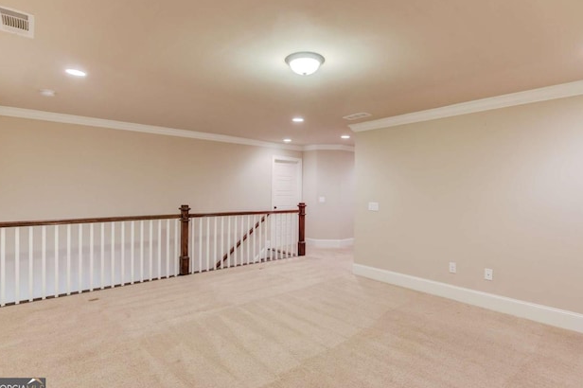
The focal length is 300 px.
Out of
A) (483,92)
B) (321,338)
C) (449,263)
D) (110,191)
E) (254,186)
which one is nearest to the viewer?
(321,338)

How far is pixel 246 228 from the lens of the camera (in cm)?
647

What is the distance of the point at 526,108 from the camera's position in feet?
10.9

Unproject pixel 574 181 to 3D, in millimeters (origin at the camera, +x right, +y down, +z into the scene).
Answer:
(2852, -128, 3064)

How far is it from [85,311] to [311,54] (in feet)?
11.4

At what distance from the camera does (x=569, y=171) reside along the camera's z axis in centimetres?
309

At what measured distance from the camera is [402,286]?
4357 millimetres

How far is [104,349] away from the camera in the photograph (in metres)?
2.48

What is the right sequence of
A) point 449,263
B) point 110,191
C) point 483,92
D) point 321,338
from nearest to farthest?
1. point 321,338
2. point 483,92
3. point 449,263
4. point 110,191

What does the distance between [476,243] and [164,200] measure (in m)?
4.96

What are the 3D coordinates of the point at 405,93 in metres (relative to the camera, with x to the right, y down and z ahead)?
(1.26, -1.12, 3.37)

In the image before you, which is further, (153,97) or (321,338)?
(153,97)

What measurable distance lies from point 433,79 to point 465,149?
1262mm

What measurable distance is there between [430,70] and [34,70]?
368 centimetres

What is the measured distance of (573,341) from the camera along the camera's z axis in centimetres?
280

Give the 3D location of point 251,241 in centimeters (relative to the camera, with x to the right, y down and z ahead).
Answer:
(-87, 104, 655)

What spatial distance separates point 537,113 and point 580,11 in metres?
1.69

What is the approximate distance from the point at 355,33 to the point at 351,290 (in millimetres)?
3193

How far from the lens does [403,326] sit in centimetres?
305

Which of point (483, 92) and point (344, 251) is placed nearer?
point (483, 92)

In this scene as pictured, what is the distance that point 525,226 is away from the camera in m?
3.35

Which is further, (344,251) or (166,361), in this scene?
(344,251)

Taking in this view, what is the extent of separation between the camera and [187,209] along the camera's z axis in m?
4.82
